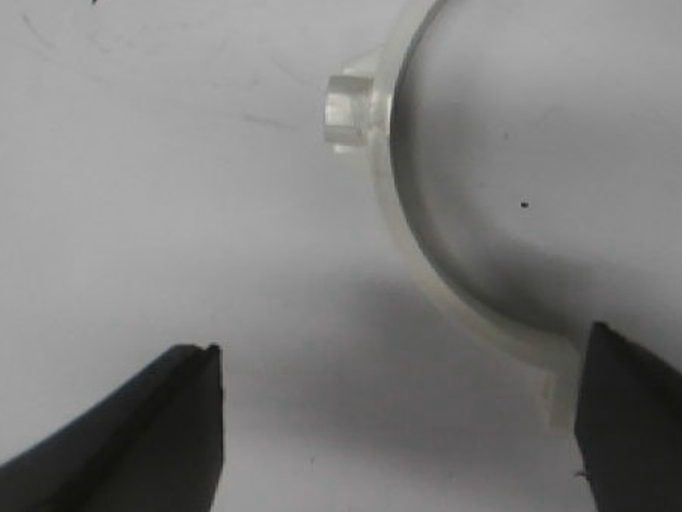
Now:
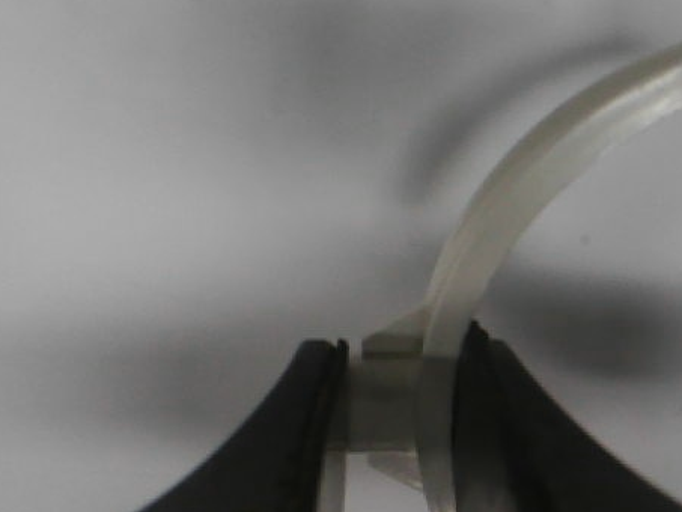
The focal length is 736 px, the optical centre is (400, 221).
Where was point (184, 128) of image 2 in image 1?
out of view
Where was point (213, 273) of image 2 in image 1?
out of view
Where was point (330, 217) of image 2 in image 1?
out of view
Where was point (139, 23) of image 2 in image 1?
out of view
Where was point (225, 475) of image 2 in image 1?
on the gripper
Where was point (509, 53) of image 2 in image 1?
out of view
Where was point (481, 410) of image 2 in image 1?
on the gripper
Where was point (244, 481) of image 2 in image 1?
on the gripper
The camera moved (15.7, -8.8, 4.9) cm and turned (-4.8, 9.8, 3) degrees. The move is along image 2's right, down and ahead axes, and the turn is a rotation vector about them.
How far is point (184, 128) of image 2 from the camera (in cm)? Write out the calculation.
Match in image 1: out of view, so can't triangulate
Depth by eye ≈ 16.0 cm
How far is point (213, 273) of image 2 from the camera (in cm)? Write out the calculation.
Match in image 1: out of view, so can't triangulate
Depth by eye ≈ 16.6 cm
